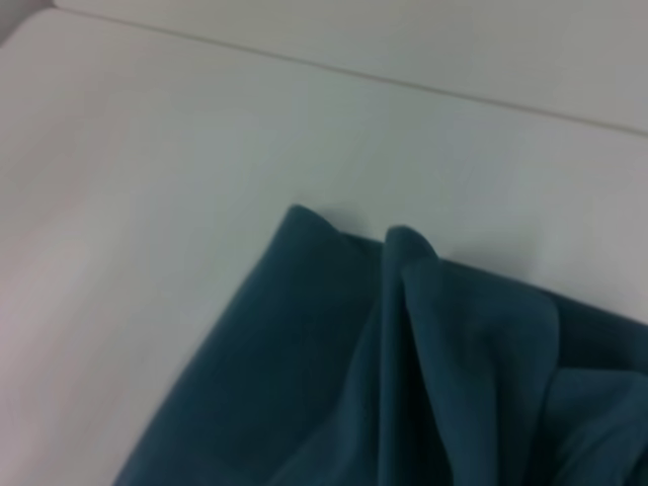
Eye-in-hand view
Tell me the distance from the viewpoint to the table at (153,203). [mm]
~409 mm
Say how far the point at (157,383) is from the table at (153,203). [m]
~0.127 m
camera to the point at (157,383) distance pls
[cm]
~33.9 cm
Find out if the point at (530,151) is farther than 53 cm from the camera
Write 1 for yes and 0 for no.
0
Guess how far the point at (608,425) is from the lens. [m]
~0.211 m
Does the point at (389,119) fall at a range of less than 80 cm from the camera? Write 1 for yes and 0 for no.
1
